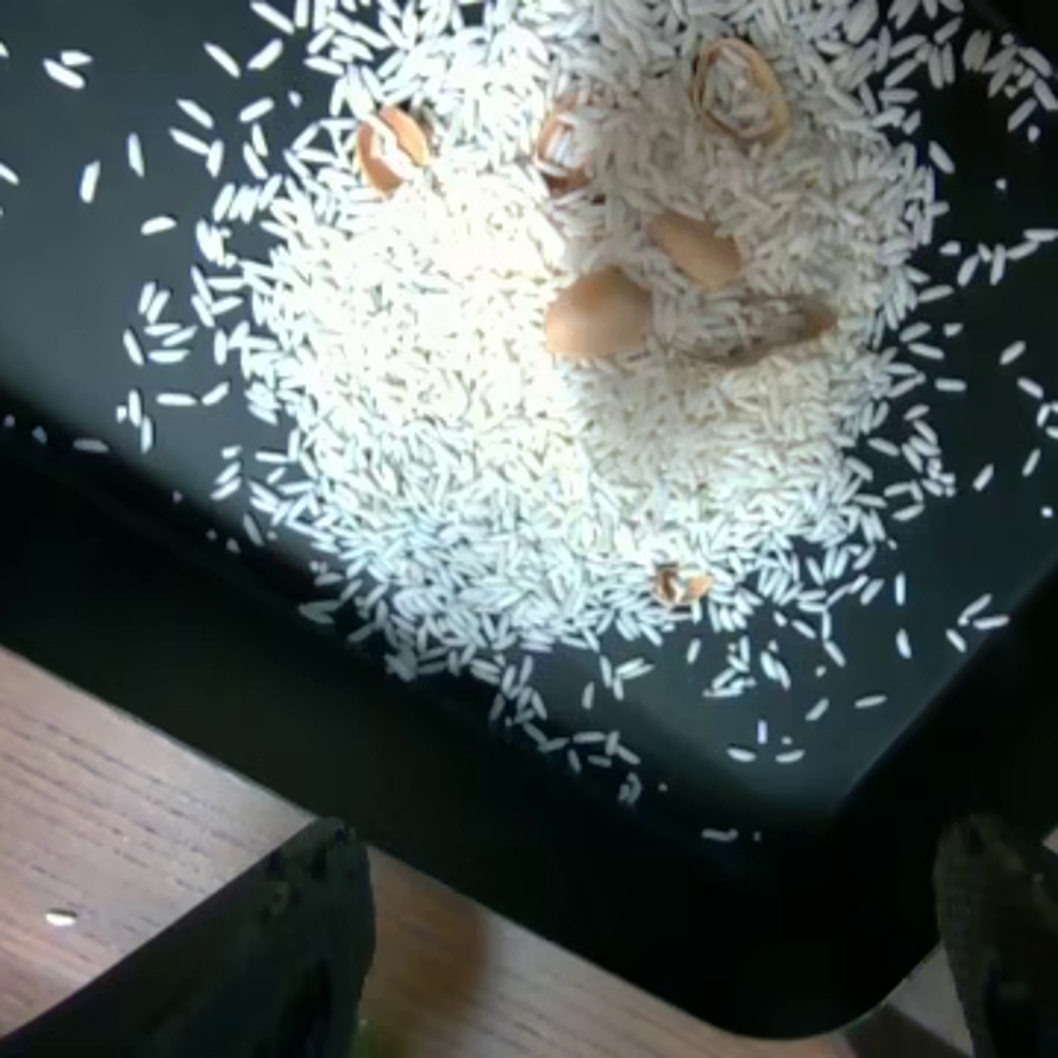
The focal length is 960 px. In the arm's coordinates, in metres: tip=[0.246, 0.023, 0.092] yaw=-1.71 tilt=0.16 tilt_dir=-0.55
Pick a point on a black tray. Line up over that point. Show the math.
Black tray: pixel (774, 930)
Spot straight below the gripper: (611, 548)
Offset right in the image: about 0.036 m
Offset up in the image: about -0.085 m
Image right, in the arm's axes = (cos(yaw), sin(yaw)) = (cos(-1.71), sin(-1.71)) = (-0.139, -0.990)
Image up, in the arm's axes = (-sin(yaw), cos(yaw)) = (0.990, -0.139)
Move = offset right * image right + offset up * image up = 0.036 * (-0.139, -0.990) + (-0.085) * (0.990, -0.139) = (-0.089, -0.024) m
Goal = tip + move = (0.246, 0.023) + (-0.089, -0.024) = (0.157, -0.001) m
Length of the move = sqrt((-0.089)^2 + (-0.024)^2) = 0.092 m
Lined up before moving (within 0.02 m)? 0.092 >= 0.02, so no
